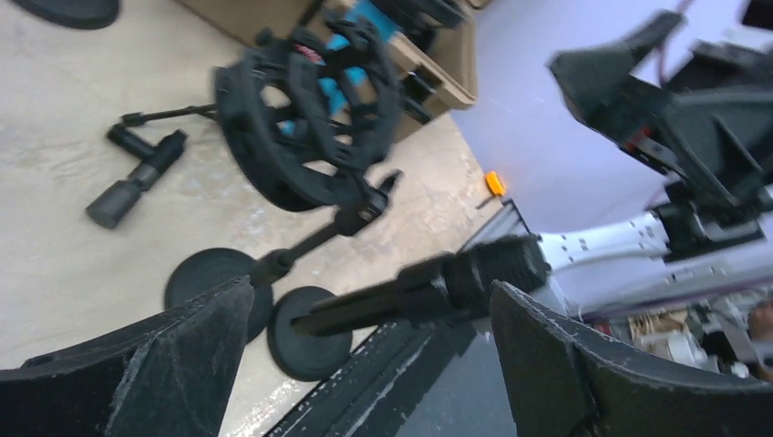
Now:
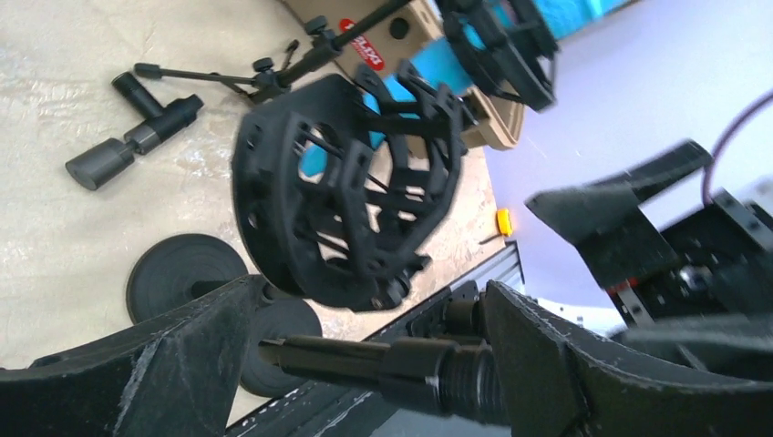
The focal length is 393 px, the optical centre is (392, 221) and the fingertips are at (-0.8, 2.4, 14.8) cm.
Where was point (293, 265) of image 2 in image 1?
[282, 172]
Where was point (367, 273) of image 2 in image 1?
[339, 162]
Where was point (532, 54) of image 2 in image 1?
out of view
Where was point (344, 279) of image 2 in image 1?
[326, 180]
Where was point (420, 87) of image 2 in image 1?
[344, 25]
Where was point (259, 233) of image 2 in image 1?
[250, 159]
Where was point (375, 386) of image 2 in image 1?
[393, 311]
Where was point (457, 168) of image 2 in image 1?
[394, 84]
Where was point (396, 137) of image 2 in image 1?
[342, 78]
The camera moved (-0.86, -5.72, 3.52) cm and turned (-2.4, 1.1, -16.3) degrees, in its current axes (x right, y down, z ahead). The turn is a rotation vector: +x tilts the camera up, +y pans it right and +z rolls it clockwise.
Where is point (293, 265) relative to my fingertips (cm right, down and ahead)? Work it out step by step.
Match in image 1: (282, 172)
Lens distortion: small
Without the rotation = (282, 172) rotated by (2.4, -1.1, 16.3) degrees = (294, 125)
Shift in y = 125 - 265 = -140 px
Pixels from centre = 125 - 221 = -96 px
Depth = (focal length · move down - pixels from centre · move ahead) / shift = (393 · (-5.72) - (-96) · 3.52) / (-140) = (-2247.96 - (-337.92)) / (-140) = -1910.04 / (-140) = 13.6 cm
Right of the camera = (x - centre x) · depth / focal length = (293 - 392) · 13.6 / 393 = -3.4 cm
Down from the camera = (y - centre y) · depth / focal length = (265 - 221) · 13.6 / 393 = 1.5 cm
Offset = (right, down, depth) - fingertips = (-3.4, 1.5, 13.6) - (-0.8, 2.4, 14.8) = (-2.6, -0.9, -1.2) cm
Between the fingers? maybe
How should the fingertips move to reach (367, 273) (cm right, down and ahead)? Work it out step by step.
Match in image 1: (339, 162)
Lens distortion: small
Without the rotation = (339, 162) rotated by (2.4, -1.1, 16.3) degrees = (352, 131)
Shift in y = 131 - 273 = -142 px
Pixels from centre = 131 - 221 = -90 px
Depth = (focal length · move down - pixels from centre · move ahead) / shift = (393 · (-5.72) - (-90) · 3.52) / (-142) = (-2247.96 - (-316.8)) / (-142) = -1931.16 / (-142) = 13.6 cm
Right of the camera = (x - centre x) · depth / focal length = (367 - 392) · 13.6 / 393 = -0.9 cm
Down from the camera = (y - centre y) · depth / focal length = (273 - 221) · 13.6 / 393 = 1.8 cm
Offset = (right, down, depth) - fingertips = (-0.9, 1.8, 13.6) - (-0.8, 2.4, 14.8) = (-0.1, -0.6, -1.2) cm
Between the fingers? maybe
